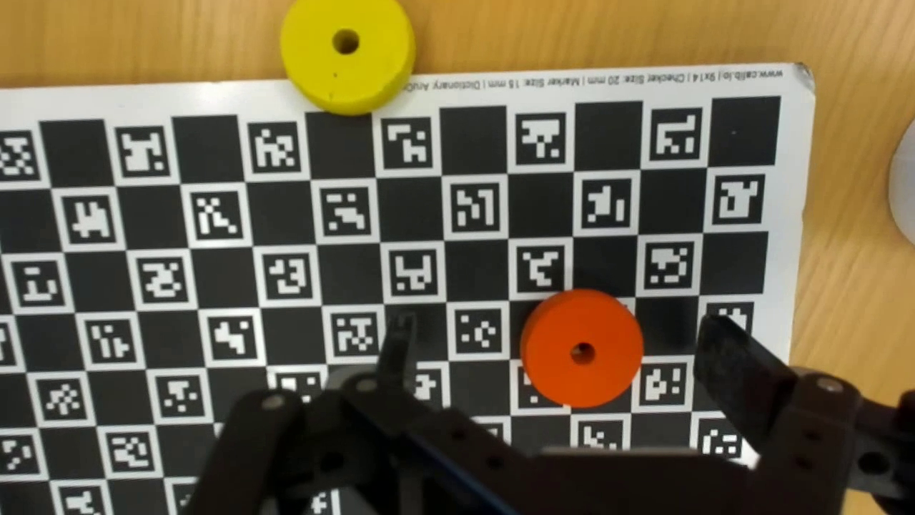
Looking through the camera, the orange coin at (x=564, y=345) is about 0.158 m away.
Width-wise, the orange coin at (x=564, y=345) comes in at 0.037 m.
